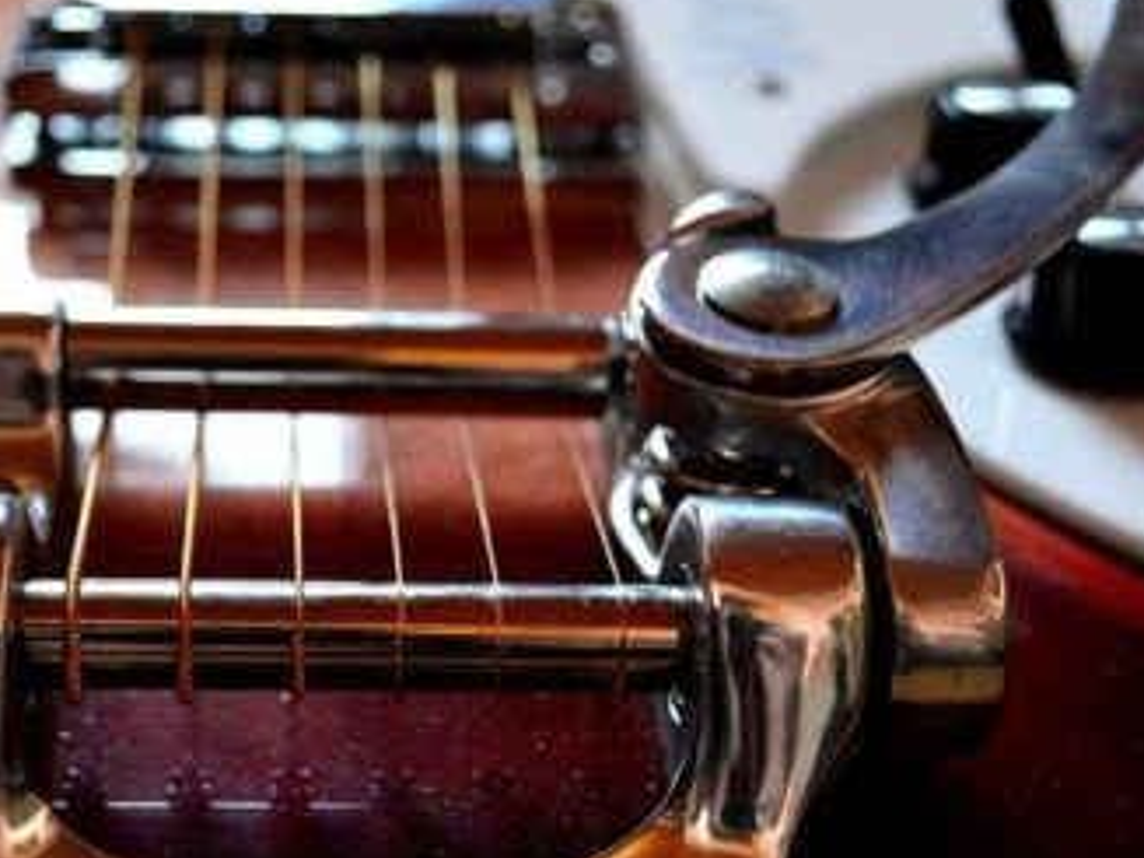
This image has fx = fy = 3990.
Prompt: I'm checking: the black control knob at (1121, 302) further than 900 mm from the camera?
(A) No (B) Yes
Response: A

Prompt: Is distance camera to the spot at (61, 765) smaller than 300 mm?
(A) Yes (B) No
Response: B

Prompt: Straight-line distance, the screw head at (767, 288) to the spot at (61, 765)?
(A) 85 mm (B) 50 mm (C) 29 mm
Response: A

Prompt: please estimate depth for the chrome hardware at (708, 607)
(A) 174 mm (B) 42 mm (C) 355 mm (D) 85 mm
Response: C

